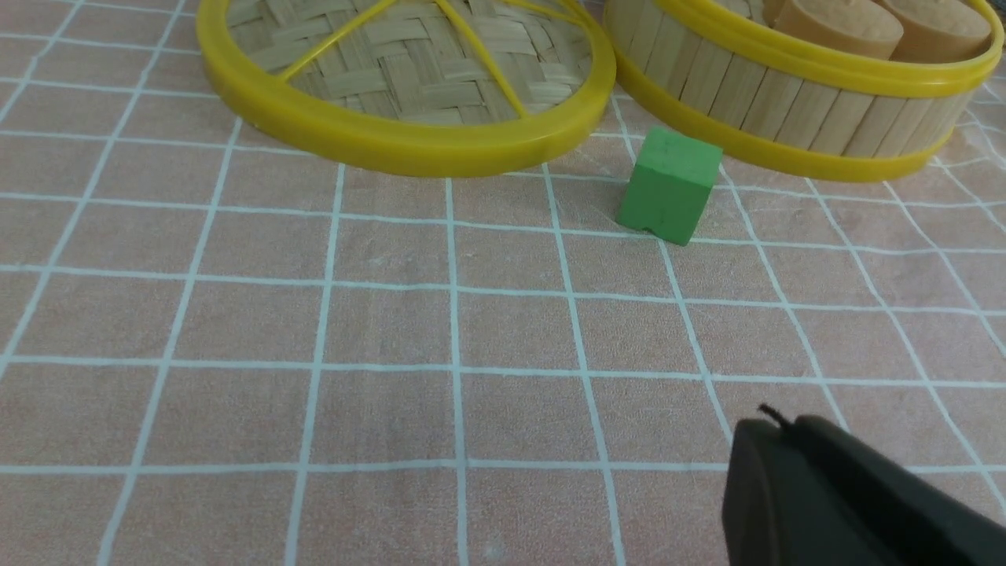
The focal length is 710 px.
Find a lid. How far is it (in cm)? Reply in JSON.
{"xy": [401, 95], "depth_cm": 36.1}
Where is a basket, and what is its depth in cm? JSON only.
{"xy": [794, 95], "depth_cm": 34.7}
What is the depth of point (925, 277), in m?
0.338
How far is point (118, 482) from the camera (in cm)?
20.7
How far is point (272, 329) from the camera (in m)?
0.255
